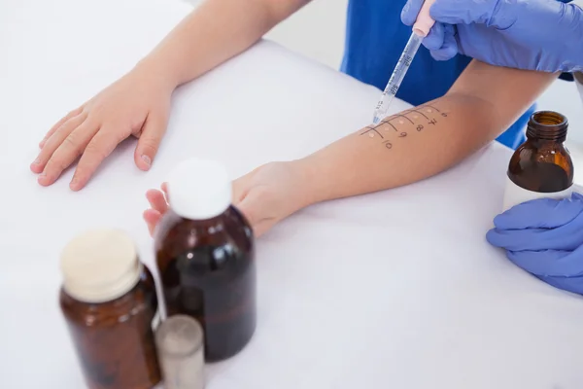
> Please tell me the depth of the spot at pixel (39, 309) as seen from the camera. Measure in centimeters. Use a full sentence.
From the viewpoint of this photo, the spot at pixel (39, 309) is 62.5 centimeters away.
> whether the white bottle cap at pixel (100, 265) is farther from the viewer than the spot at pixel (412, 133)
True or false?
false
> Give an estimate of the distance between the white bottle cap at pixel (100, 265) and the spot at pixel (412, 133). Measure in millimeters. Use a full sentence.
The white bottle cap at pixel (100, 265) and the spot at pixel (412, 133) are 341 millimeters apart.
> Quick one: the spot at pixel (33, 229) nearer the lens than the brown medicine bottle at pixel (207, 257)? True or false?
false
